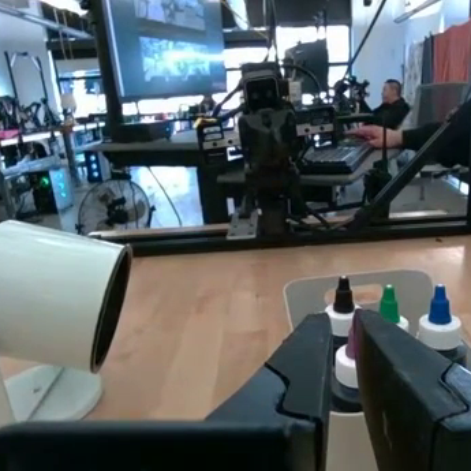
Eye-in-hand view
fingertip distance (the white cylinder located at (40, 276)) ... 28.3 cm
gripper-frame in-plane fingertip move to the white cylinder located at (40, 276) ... 19.5 cm left / 7.3 cm down
